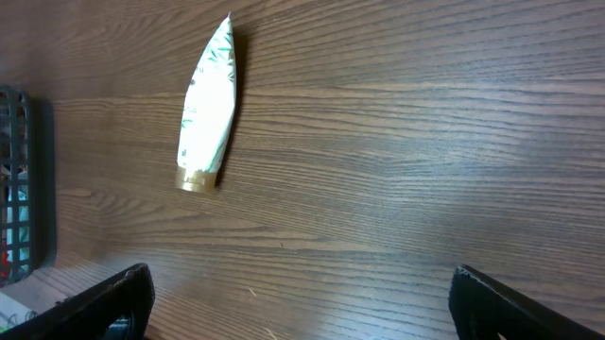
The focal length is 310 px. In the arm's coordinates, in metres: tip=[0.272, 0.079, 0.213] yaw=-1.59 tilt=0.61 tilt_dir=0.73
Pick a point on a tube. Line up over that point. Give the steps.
Tube: at (209, 108)
Where the gripper would land: (400, 207)
Error right in the image ≈ -0.212 m
Error up in the image ≈ 0.108 m
Image right, in the arm's axes = (cos(yaw), sin(yaw)) = (cos(-1.59), sin(-1.59)) = (-0.019, -1.000)
Image up, in the arm's axes = (-sin(yaw), cos(yaw)) = (1.000, -0.019)
Move = error right × image right + error up × image up = -0.212 × (-0.019, -1.000) + 0.108 × (1.000, -0.019) = (0.112, 0.210) m
Target = tip + move = (0.272, 0.079) + (0.112, 0.210) = (0.384, 0.289) m
Distance to move = √(0.112² + 0.210²) = 0.238 m
Lined up already (within 0.02 m)? 0.238 ≥ 0.02, so no
